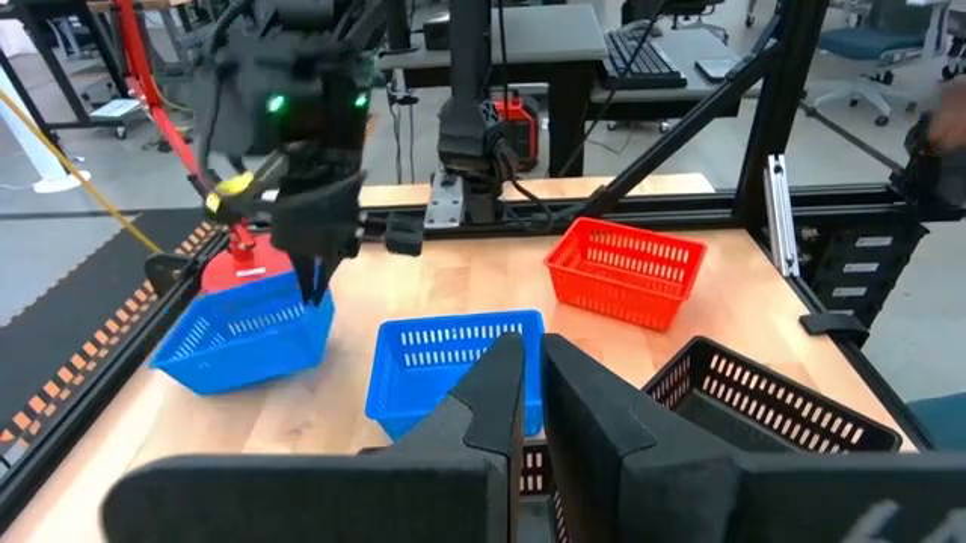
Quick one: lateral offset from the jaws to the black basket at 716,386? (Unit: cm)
19.1 cm right to line up with the black basket at 716,386.

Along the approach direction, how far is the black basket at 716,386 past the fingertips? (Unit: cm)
I'd say 27.5 cm.

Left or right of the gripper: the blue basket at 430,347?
Left, judging by the image.

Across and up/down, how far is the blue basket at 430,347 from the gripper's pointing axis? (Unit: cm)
The sideways and vertical offset from the gripper's axis to the blue basket at 430,347 is 6.6 cm left and 17.3 cm down.

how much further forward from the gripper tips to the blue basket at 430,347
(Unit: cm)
Something like 32.9 cm.

